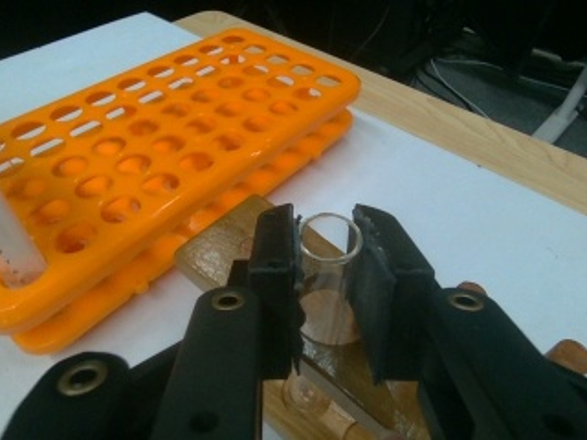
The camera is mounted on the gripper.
Input: Next, the distance between the spot at (532, 90) and the spot at (10, 143). In inches, please. A rough figure will do.
Output: ~72 inches
Input: Guess how far the spot at (268, 52) is from the lens. In inches, please. A rough figure will do.
Output: ~11 inches
Input: What is the distance between the camera and the spot at (96, 272)? In inches, please. A rough figure will do.
Output: ~6 inches
Input: which of the spot at (523, 105) and the spot at (10, 143) does the camera see from farther away
Output: the spot at (523, 105)
Input: How much extra depth does the spot at (532, 90) have over the spot at (454, 140)? In inches, please. A rough figure will do.
Output: ~50 inches
Input: Estimate, in the real 3D scene, the distance from the spot at (523, 105) to the spot at (454, 140). In inches, please. A rough figure will do.
Output: ~57 inches
